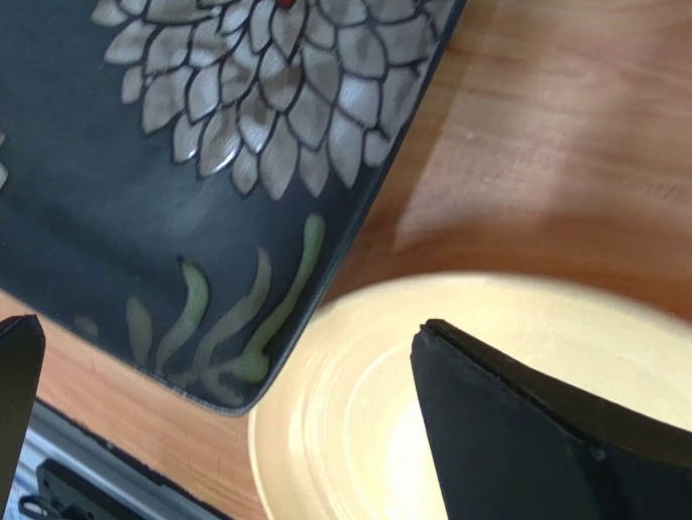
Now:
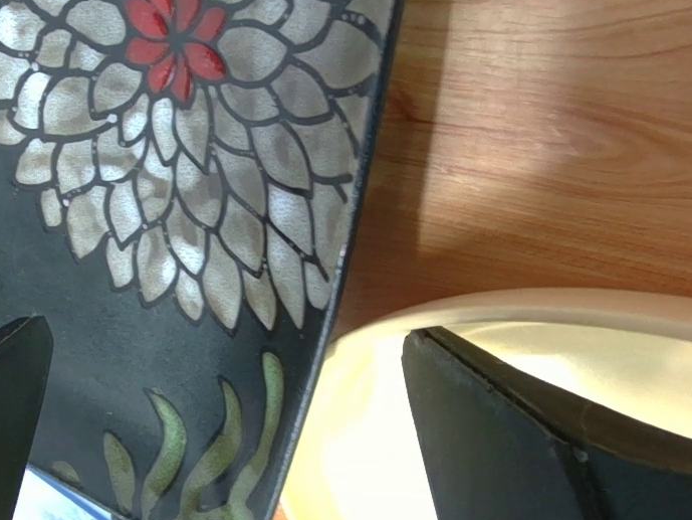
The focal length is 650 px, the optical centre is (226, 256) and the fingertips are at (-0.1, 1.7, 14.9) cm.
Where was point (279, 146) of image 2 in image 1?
[360, 45]
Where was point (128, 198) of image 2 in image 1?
[210, 81]
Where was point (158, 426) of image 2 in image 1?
[182, 292]
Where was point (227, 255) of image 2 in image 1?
[290, 135]
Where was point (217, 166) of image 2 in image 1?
[300, 59]
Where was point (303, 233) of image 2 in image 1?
[369, 111]
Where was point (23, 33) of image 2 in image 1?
out of view
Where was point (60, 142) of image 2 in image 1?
[160, 27]
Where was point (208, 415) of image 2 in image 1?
[236, 281]
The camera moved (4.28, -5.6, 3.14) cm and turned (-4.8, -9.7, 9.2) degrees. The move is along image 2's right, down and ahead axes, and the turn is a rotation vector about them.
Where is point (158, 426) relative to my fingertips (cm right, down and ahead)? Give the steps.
Same point in image 1: (182, 292)
Lens distortion: small
Corrected for the turn = (182, 292) rotated by (4.8, 9.7, -9.2) degrees = (294, 235)
Parallax in y = 235 - 426 = -191 px
Pixels from centre = 235 - 256 = -21 px
Depth = (focal length × move down - pixels from centre × move ahead) / parallax = (650 × (-5.6) - (-21) × 3.14) / (-191) = (-3640 - (-65.94)) / (-191) = -3574.06 / (-191) = 18.7 cm
Right of the camera = (x - centre x) × depth / focal length = (158 - 226) × 18.7 / 650 = -2.0 cm
Down from the camera = (y - centre y) × depth / focal length = (426 - 256) × 18.7 / 650 = 4.9 cm
Offset = (right, down, depth) - fingertips = (-2.0, 4.9, 18.7) - (-0.1, 1.7, 14.9) = (-1.9, 3.2, 3.8) cm
Would the fingertips close on that exact spot? no
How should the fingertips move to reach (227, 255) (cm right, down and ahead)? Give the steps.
Same point in image 1: (290, 135)
Lens distortion: small
Corrected for the turn = (290, 135) rotated by (4.8, 9.7, -9.2) degrees = (380, 55)
Parallax in y = 55 - 255 = -200 px
Pixels from centre = 55 - 256 = -201 px
Depth = (focal length × move down - pixels from centre × move ahead) / parallax = (650 × (-5.6) - (-201) × 3.14) / (-200) = (-3640 - (-631.14)) / (-200) = -3008.86 / (-200) = 15.0 cm
Right of the camera = (x - centre x) × depth / focal length = (227 - 226) × 15.0 / 650 = 0.0 cm
Down from the camera = (y - centre y) × depth / focal length = (255 - 256) × 15.0 / 650 = 0.0 cm
Offset = (right, down, depth) - fingertips = (0.0, 0.0, 15.0) - (-0.1, 1.7, 14.9) = (0.1, -1.7, 0.1) cm
Would the fingertips close on that exact spot? maybe
